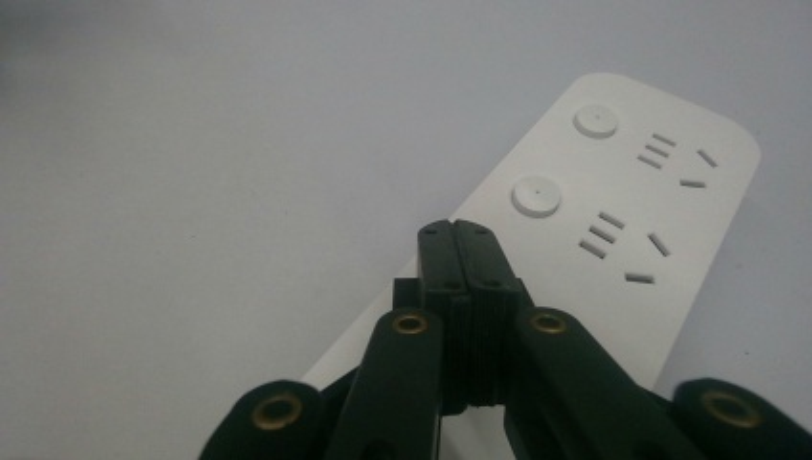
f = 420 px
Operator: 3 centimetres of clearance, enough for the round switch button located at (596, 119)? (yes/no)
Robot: Yes.
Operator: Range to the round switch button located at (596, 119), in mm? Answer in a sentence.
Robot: The z-distance from the camera to the round switch button located at (596, 119) is 144 millimetres.
